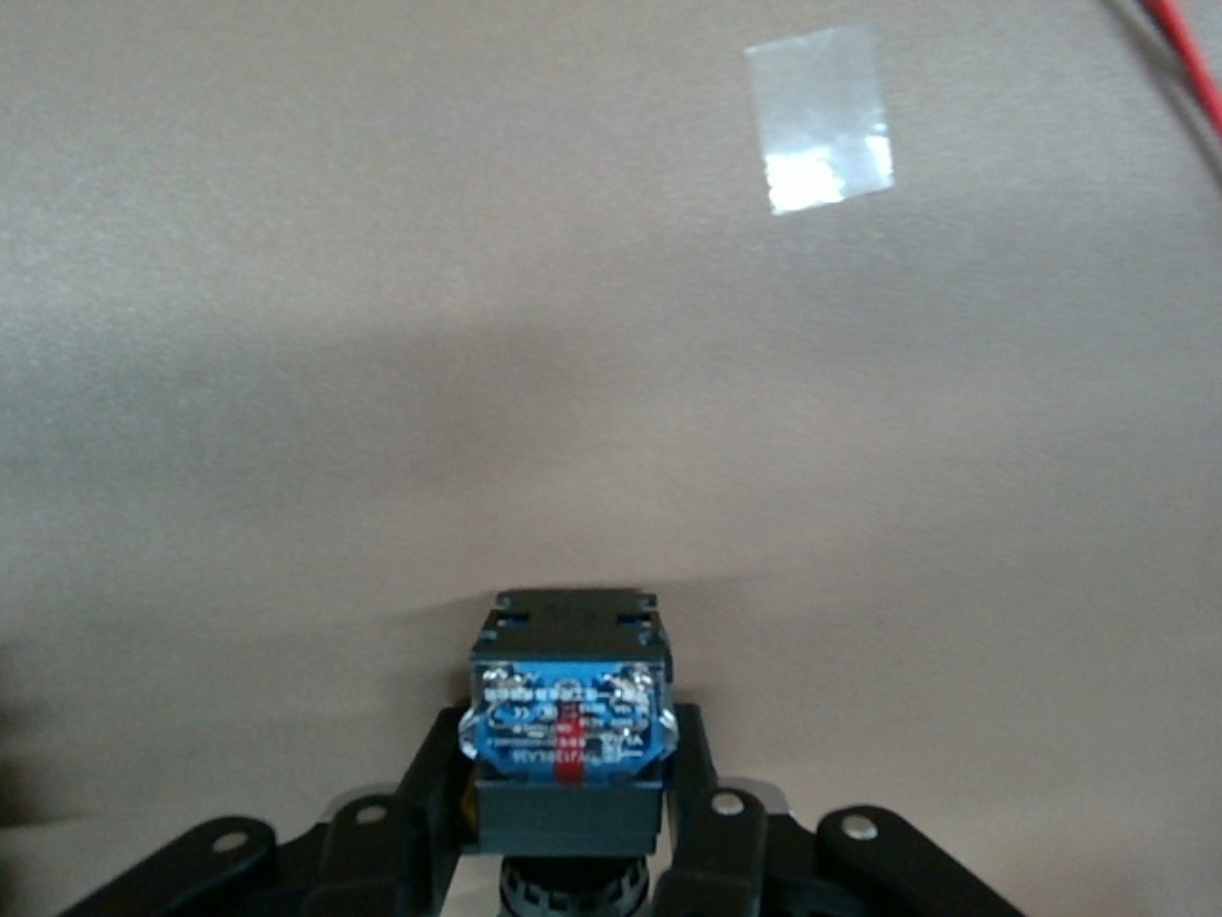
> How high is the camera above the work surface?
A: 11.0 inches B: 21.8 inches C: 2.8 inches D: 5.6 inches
D
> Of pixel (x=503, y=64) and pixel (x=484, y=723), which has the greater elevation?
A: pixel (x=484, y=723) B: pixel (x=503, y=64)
A
